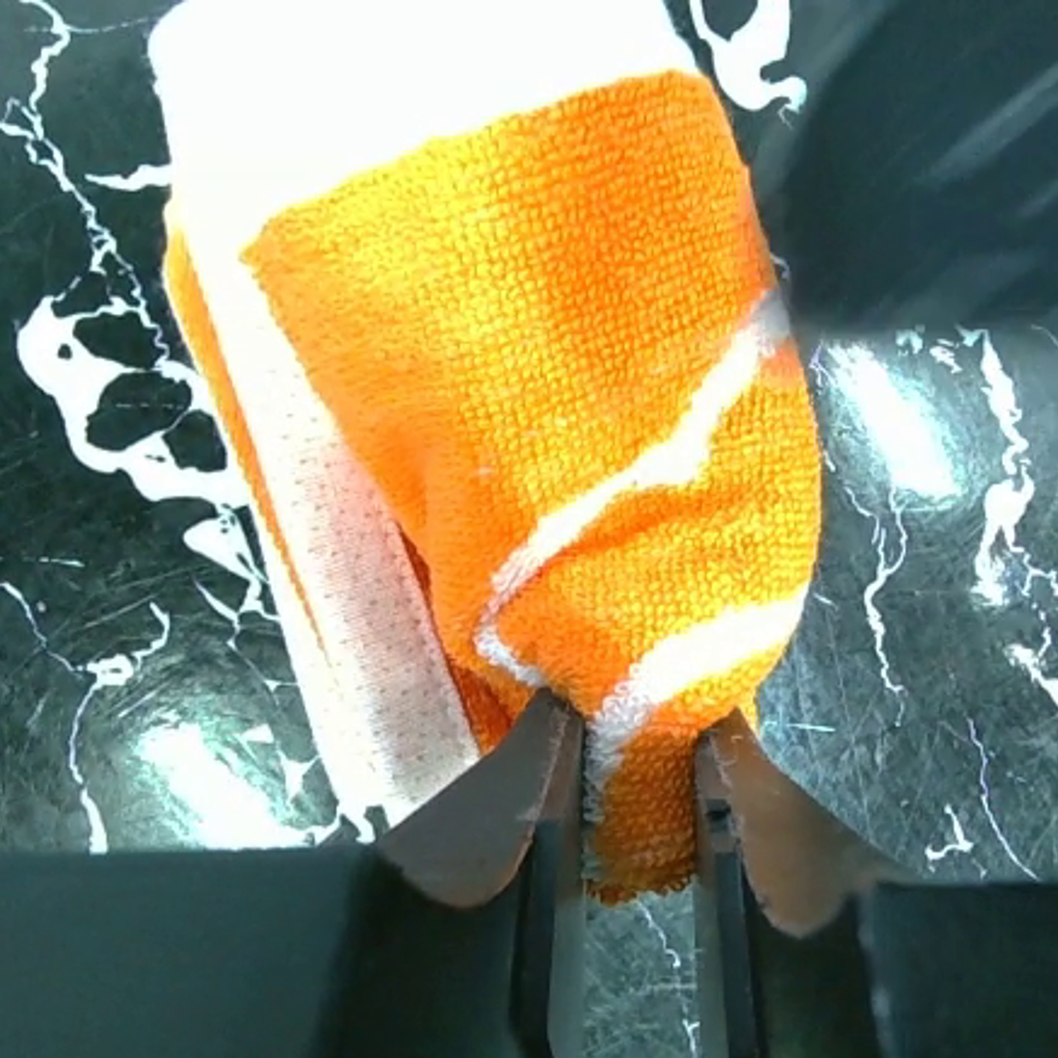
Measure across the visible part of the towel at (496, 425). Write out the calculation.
Real span ≈ 7.9 cm
Endpoints: (253, 493), (792, 344)
Span in pixels = √((792 − 253)² + (493 − 344)²) = 559 px
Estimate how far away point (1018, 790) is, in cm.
19.8
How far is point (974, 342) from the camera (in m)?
0.19
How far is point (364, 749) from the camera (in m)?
0.14
